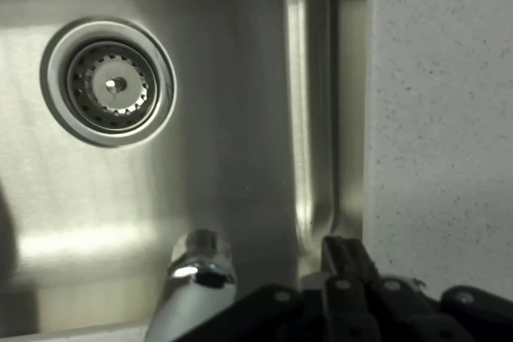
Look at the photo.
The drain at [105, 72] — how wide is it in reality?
11.9 centimetres
